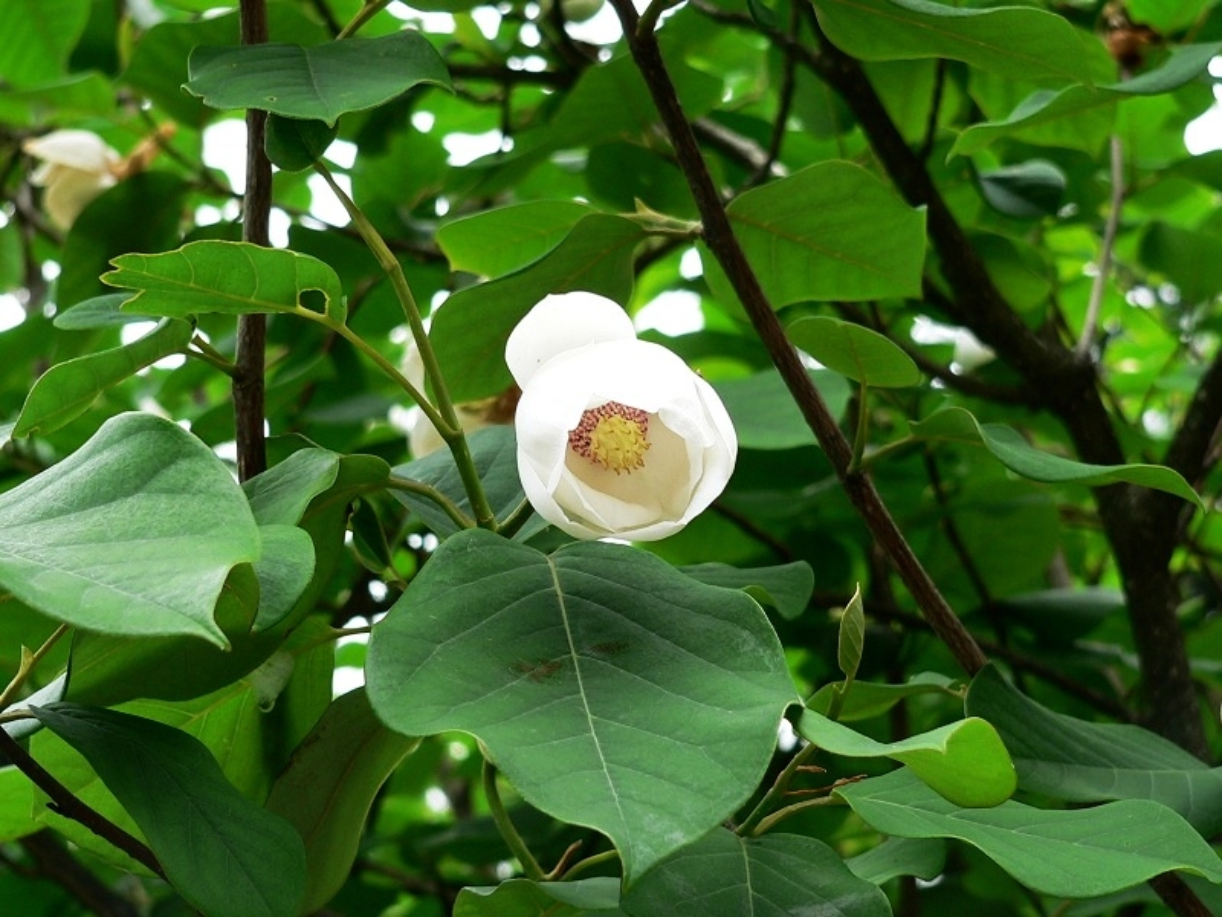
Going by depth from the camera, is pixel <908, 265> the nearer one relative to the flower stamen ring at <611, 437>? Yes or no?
No
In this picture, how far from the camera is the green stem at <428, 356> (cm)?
57.6 cm
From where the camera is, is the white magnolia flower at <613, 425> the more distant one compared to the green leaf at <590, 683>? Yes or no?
Yes
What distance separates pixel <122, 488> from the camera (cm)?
49.8 cm
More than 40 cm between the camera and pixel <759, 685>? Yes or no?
Yes
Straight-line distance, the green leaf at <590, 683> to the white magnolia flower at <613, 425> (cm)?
11.0 cm
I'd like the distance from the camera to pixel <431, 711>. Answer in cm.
49.1 cm
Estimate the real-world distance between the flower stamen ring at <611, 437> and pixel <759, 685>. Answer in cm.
11.3 cm
